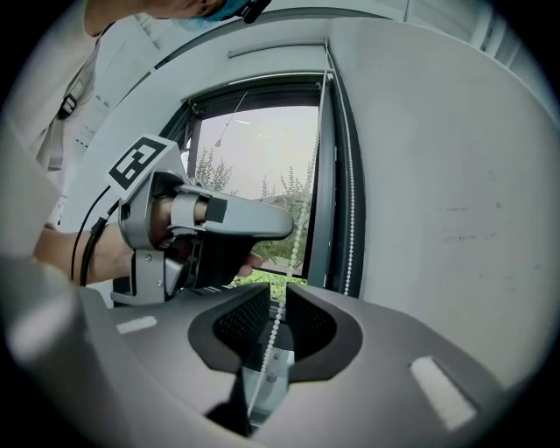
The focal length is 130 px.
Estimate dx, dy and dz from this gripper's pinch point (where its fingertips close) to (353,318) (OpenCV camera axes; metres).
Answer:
(0.043, -0.004, -0.055)

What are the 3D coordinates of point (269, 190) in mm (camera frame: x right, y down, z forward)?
(-49, -129, 542)

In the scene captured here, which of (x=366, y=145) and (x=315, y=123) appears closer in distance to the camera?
(x=366, y=145)

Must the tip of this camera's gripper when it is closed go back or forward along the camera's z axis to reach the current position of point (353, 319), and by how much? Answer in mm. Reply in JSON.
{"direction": "back", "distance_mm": 56}

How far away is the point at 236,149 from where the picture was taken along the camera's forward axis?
54.5 centimetres

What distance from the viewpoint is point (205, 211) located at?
0.317ft

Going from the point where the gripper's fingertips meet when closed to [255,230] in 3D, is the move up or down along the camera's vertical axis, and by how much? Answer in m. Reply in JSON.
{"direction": "up", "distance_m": 0.045}

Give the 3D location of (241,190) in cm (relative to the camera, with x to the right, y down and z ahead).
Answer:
(-17.2, -13.7, 56.5)

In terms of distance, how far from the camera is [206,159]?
577 mm

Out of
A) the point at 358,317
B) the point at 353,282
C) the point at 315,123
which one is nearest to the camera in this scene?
the point at 358,317

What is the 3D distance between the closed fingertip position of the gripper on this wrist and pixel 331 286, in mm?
157

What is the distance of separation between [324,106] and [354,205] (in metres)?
0.350

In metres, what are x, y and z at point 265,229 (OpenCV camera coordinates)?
(-0.013, 0.007, 0.111)

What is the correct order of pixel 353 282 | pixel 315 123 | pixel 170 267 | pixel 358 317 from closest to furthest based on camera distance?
pixel 358 317, pixel 170 267, pixel 353 282, pixel 315 123

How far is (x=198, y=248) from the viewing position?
0.117m

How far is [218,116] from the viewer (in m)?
0.538

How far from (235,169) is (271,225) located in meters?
0.541

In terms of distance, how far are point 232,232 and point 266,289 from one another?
52 millimetres

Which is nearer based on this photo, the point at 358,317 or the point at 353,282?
the point at 358,317

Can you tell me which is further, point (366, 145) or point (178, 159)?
point (366, 145)

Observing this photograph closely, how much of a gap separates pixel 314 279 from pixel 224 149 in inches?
25.49

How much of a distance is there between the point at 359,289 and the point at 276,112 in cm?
68.1

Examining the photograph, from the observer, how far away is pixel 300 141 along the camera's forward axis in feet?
1.611

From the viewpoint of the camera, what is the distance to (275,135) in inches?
19.93

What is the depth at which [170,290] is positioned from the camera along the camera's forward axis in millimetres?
82

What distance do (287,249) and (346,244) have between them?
15.21 inches

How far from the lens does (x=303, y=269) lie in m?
0.544
